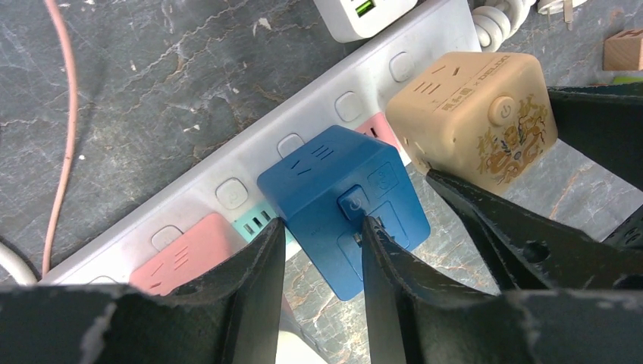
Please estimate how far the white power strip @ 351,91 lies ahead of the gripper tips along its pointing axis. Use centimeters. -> 8.2 cm forward.
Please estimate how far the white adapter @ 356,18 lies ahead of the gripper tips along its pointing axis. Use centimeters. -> 10.3 cm forward.
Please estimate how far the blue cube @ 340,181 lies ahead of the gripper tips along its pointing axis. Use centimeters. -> 0.8 cm forward.
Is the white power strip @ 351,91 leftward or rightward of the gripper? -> Right, as far as I can tell.
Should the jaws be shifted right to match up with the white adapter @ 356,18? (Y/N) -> Y.
